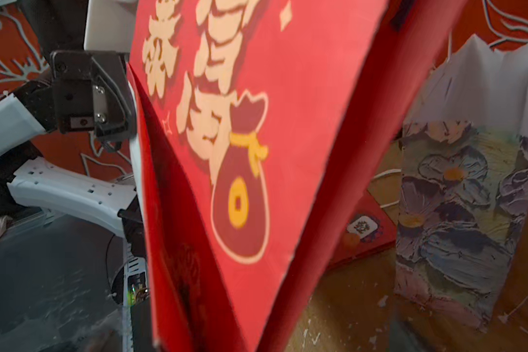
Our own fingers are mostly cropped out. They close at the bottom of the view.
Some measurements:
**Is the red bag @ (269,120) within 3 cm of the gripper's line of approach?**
No

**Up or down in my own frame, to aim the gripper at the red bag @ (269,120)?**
Up

